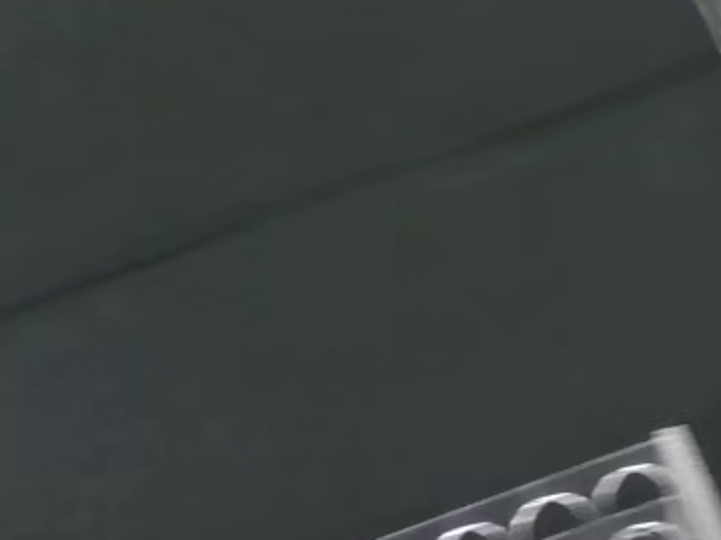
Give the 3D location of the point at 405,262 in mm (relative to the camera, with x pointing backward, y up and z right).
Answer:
(-501, 3, 19)

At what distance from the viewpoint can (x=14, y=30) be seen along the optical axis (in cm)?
68.4

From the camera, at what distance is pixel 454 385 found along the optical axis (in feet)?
1.504

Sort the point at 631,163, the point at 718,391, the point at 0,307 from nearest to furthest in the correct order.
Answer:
1. the point at 718,391
2. the point at 631,163
3. the point at 0,307

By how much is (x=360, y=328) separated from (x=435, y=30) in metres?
0.177

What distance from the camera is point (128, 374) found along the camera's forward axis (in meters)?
0.506

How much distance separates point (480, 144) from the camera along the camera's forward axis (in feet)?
1.740

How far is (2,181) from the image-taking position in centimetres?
60.4

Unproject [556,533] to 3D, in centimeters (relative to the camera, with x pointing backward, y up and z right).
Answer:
(-35.3, -7.6, 5.7)

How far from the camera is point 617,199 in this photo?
49.0cm

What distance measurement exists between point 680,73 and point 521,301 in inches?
5.35

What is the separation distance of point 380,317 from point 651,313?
4.24 inches

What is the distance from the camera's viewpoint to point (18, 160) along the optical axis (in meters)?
0.611

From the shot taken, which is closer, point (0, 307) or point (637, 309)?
point (637, 309)

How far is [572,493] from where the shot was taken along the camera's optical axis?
347 millimetres

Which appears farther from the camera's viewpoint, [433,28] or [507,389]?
[433,28]

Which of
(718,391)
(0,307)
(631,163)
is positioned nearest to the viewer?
(718,391)

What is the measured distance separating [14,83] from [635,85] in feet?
1.095

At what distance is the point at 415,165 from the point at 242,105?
0.351 ft

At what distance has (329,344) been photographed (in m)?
0.486

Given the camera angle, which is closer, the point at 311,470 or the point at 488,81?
the point at 311,470

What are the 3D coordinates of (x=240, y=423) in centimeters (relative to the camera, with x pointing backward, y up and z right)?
(-47.6, -6.0, -4.7)

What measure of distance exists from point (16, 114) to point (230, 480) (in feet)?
0.887
